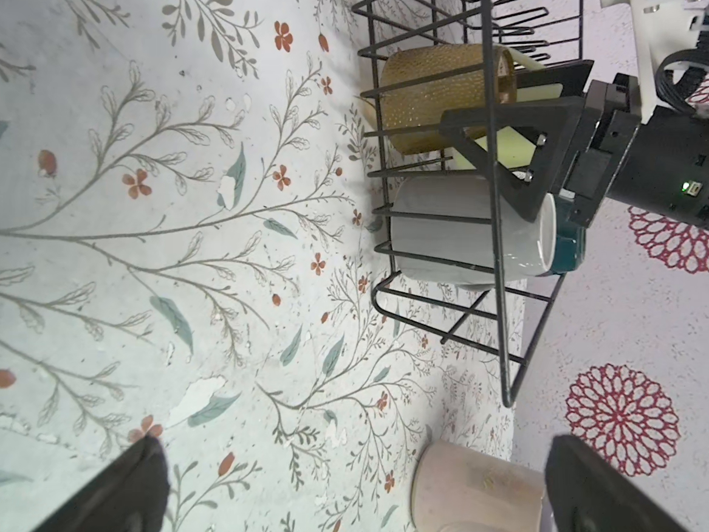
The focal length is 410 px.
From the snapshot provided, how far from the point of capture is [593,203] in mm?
226

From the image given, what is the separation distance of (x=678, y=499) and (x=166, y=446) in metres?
0.823

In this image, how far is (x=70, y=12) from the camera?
0.149m

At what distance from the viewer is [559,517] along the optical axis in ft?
0.310

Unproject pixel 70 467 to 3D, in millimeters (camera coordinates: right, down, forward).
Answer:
(-110, 72, 167)

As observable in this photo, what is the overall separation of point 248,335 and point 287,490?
0.105 m

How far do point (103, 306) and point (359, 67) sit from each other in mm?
231

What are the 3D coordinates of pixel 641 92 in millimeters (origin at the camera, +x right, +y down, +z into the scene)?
(156, -89, 211)

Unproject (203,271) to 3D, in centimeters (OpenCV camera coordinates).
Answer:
(-7.6, 0.2, 20.7)

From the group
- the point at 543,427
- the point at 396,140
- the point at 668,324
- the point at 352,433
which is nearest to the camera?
the point at 396,140

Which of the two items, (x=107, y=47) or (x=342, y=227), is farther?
(x=342, y=227)

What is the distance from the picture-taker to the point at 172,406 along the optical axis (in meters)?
0.201

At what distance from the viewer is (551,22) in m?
0.624

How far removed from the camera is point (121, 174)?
0.559 feet

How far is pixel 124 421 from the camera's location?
0.599 feet

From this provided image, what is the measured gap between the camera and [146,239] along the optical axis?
0.598 feet

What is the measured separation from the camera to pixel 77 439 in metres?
0.168

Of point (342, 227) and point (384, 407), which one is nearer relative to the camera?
point (342, 227)

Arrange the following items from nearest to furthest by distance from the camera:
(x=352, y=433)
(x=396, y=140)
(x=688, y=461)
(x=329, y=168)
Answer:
(x=329, y=168), (x=396, y=140), (x=352, y=433), (x=688, y=461)

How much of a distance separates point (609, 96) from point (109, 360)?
10.87 inches

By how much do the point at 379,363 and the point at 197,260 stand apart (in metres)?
0.197

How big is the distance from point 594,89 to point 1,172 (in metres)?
0.277
